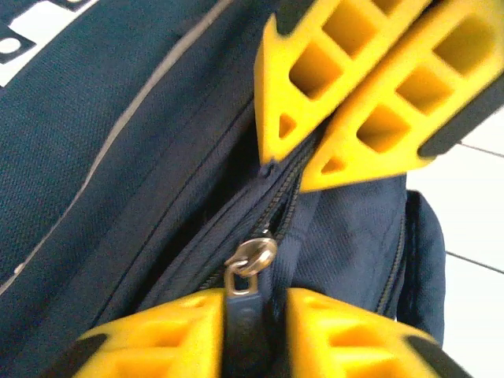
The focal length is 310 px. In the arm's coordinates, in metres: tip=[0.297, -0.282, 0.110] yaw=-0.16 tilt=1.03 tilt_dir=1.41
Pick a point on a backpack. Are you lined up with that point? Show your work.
Backpack: at (135, 180)
Going straight down, the gripper lands at: (255, 304)
Gap right in the image ≈ -0.047 m
Gap up in the image ≈ 0.048 m
Image right, in the arm's axes = (cos(yaw), sin(yaw)) = (cos(-0.16), sin(-0.16)) = (0.987, -0.159)
Image up, in the arm's axes = (-sin(yaw), cos(yaw)) = (0.159, 0.987)
Move = gap right × image right + gap up × image up = -0.047 × (0.987, -0.159) + 0.048 × (0.159, 0.987) = (-0.039, 0.055) m
New position = tip + move = (0.297, -0.282) + (-0.039, 0.055) = (0.258, -0.227) m
Length of the move = √((-0.039)² + 0.055²) = 0.067 m
Lined up (within 0.02 m)? 0.067 ≥ 0.02, so no
